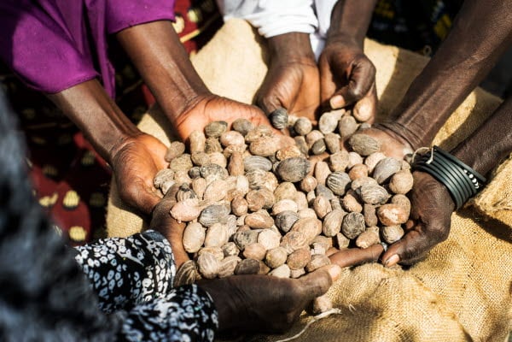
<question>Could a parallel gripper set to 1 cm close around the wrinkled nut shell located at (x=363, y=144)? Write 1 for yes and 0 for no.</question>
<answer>0</answer>
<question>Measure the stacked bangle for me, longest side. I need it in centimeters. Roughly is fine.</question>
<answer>It comes to about 7 cm.</answer>
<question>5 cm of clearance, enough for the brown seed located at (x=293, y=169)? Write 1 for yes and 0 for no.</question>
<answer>1</answer>
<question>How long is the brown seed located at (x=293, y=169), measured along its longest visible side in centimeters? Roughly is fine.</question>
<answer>Roughly 4 cm at its longest.</answer>
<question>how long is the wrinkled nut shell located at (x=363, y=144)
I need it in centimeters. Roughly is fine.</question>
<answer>Looks like 4 cm.</answer>
